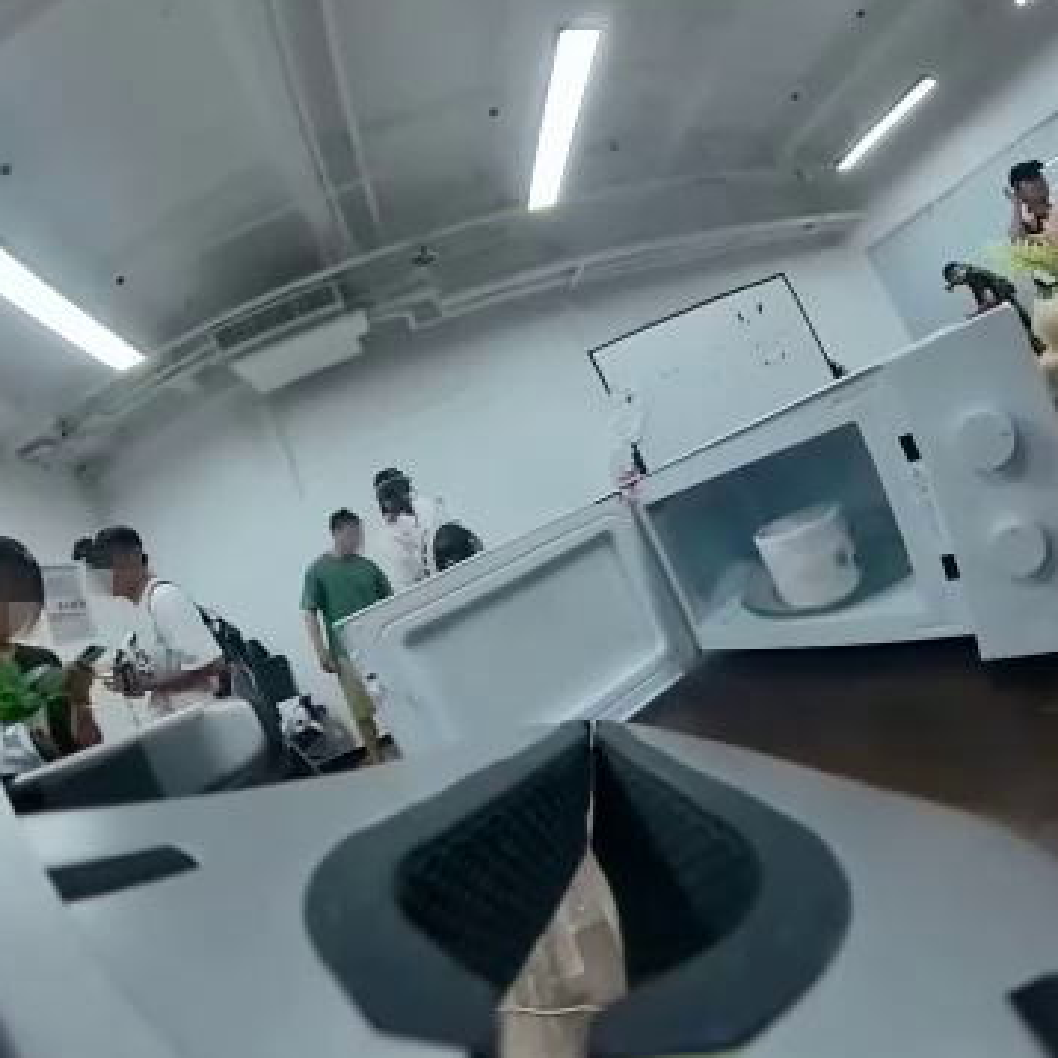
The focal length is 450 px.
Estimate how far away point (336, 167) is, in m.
2.037
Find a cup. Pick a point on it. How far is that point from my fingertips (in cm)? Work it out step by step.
Where the fingertips would meet: pixel (566, 715), depth ≈ 10.7 cm
Cup: pixel (804, 549), depth ≈ 42.7 cm
Forward = object depth - fingertip depth = 42.7 - 10.7 = 32.0 cm
Right of the fingertips ≈ 21.9 cm
Down from the fingertips ≈ -0.8 cm
Total distance = √(forward² + right² + down²) = √(32.0² + 21.9² + (-0.8)²) = 38.8 cm
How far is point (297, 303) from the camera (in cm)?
246.9
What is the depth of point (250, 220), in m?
2.067
